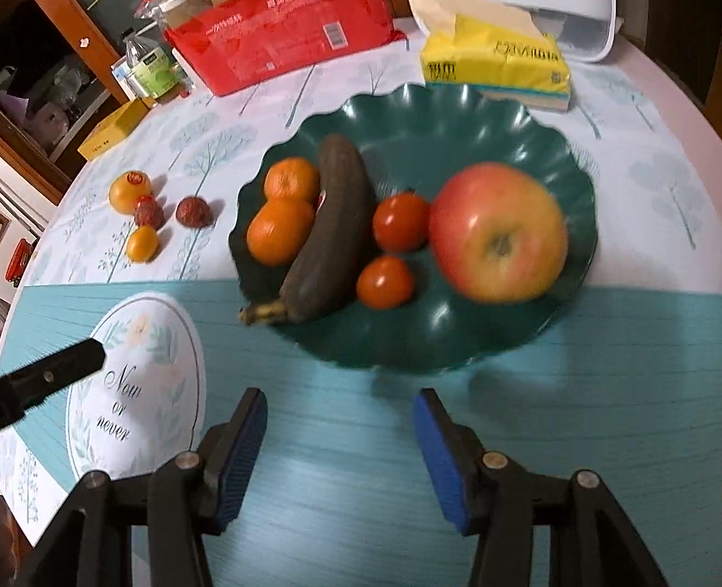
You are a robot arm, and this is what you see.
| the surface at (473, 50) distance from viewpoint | 8.6 in |
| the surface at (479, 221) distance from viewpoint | 5.4 in |
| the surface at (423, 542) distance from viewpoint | 5.1 in |
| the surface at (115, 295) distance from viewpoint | 10.7 in |
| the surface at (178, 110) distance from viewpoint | 18.2 in |
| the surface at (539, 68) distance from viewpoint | 8.0 in |
